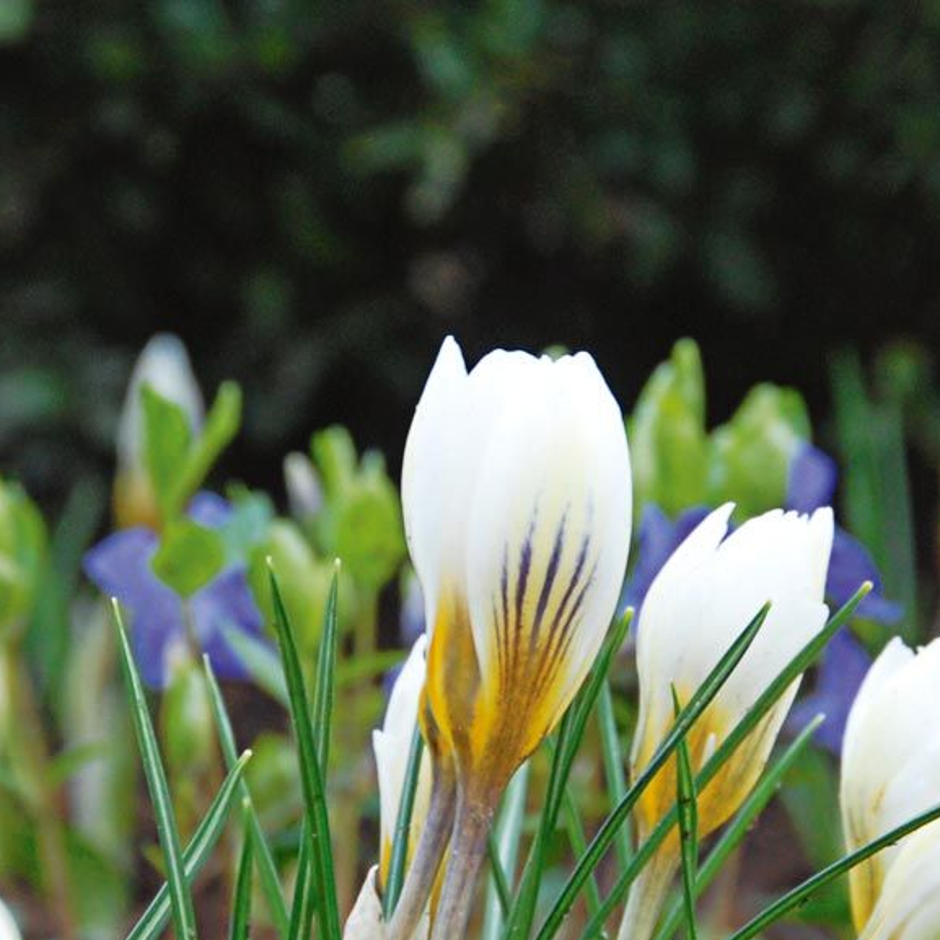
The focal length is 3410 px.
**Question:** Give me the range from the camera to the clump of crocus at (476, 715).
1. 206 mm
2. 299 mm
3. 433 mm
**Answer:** 2.

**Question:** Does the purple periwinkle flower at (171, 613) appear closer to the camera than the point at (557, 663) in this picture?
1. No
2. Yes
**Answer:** 1.

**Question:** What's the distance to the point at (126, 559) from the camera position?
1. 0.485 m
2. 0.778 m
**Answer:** 1.

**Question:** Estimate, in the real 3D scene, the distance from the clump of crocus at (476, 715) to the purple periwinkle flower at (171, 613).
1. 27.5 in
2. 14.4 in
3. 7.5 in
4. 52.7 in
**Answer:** 3.

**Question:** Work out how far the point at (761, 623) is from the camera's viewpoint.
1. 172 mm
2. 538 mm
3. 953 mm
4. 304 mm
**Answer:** 4.

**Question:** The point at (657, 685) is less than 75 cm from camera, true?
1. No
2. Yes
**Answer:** 2.

